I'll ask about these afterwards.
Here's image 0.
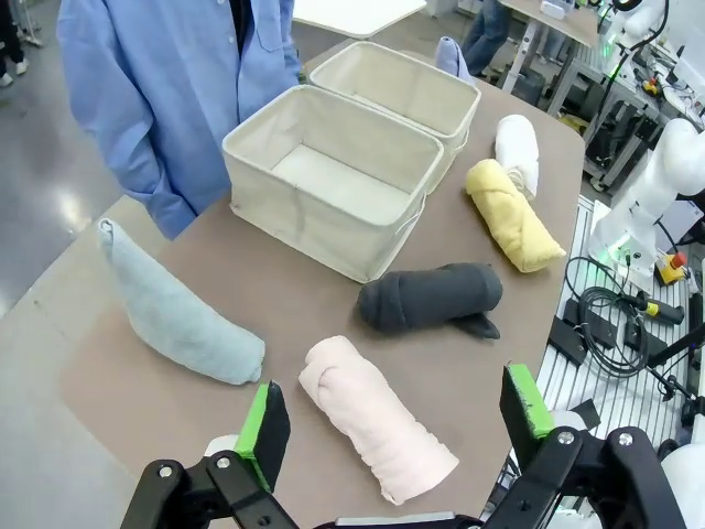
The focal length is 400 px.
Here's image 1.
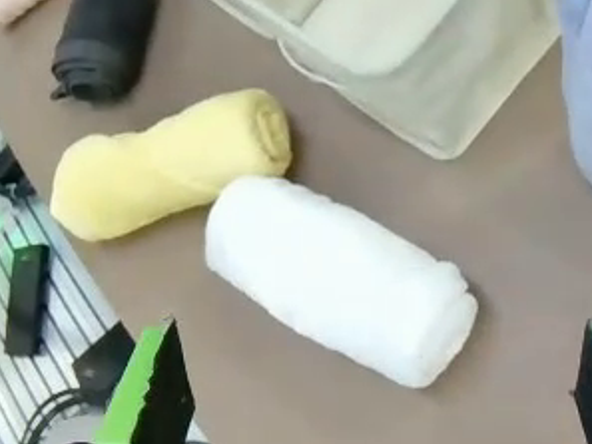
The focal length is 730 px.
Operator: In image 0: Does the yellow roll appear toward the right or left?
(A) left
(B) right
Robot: (B) right
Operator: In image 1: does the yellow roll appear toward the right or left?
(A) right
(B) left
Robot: (B) left
